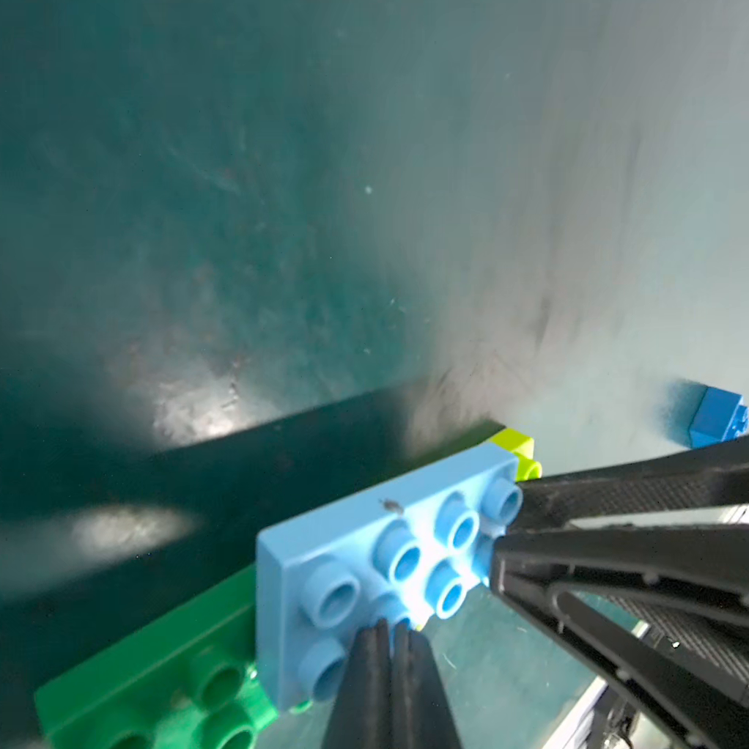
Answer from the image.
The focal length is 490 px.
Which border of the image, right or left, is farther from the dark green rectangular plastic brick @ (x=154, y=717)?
right

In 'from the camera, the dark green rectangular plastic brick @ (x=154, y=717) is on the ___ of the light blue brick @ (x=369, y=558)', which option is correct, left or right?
left

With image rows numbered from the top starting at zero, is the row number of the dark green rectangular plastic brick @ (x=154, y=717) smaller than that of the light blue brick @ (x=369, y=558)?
no

